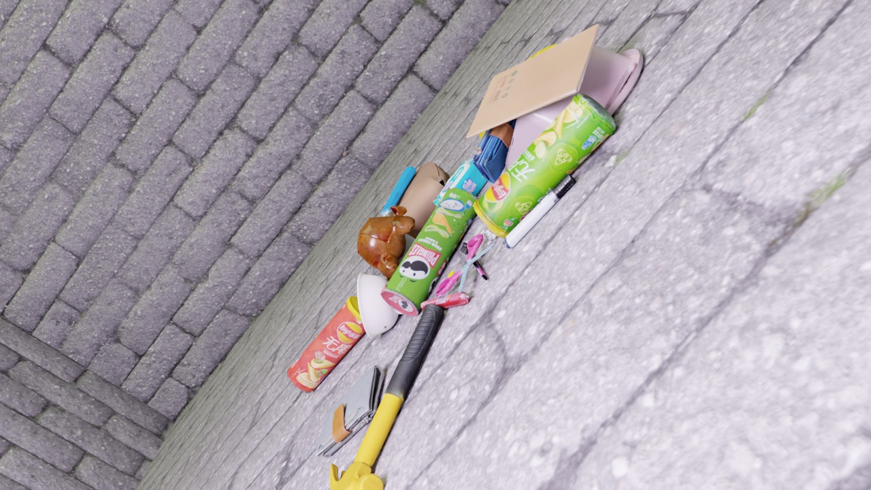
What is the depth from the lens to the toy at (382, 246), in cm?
117.3
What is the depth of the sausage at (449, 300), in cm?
93.1
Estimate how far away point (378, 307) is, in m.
1.065
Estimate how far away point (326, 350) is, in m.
1.212
